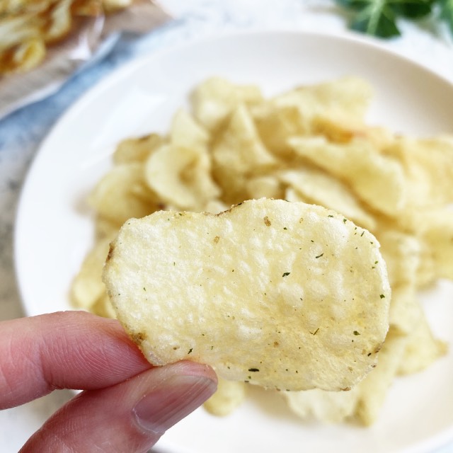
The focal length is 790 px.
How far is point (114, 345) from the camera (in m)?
0.17
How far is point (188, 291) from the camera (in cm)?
15.4
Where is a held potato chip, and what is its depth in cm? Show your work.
Pixel: (254, 292)
Edge pixels: (105, 271), (388, 311)
Span in the image = √((388 - 105)² + (311 - 271)²) = 286 px
Physical span ≈ 5.5 cm
Depth = focal length · physical span / span in the image = 790 · 5.5 / 286 = 15.2 cm
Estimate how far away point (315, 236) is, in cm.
15.0
